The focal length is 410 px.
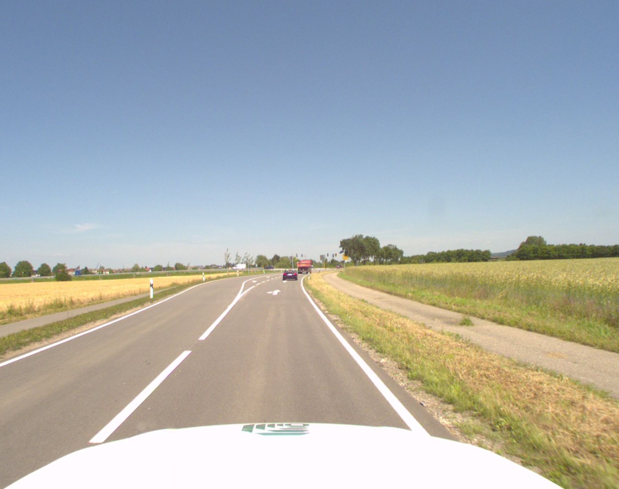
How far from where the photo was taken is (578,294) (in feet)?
42.7

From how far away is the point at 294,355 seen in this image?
22.9 ft

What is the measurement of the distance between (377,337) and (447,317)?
5.98 m

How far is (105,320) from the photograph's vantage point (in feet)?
39.1

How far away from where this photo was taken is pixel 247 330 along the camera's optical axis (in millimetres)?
9870

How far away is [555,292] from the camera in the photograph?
13.7 metres

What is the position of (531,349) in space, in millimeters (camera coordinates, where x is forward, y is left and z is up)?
(8667, -4372, -2092)

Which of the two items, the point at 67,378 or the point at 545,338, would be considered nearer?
the point at 67,378

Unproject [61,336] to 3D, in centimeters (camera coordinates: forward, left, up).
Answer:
(914, 585, -212)

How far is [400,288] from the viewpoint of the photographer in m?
24.9

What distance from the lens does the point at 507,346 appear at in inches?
351

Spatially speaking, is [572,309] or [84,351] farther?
[572,309]

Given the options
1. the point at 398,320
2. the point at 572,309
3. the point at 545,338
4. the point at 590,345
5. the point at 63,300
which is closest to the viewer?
the point at 590,345

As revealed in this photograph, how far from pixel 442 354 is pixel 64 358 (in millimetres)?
6346

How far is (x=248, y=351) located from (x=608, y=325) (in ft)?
28.1

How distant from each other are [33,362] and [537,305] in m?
13.7

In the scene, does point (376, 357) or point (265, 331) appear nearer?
point (376, 357)

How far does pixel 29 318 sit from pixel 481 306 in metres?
20.0

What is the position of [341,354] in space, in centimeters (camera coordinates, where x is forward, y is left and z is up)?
(703, -50, -185)

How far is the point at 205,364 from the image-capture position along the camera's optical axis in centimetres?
629

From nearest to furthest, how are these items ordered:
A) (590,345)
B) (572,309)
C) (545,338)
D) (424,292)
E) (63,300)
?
(590,345) → (545,338) → (572,309) → (424,292) → (63,300)

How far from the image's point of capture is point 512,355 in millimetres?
7689

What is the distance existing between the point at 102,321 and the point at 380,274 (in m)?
29.2
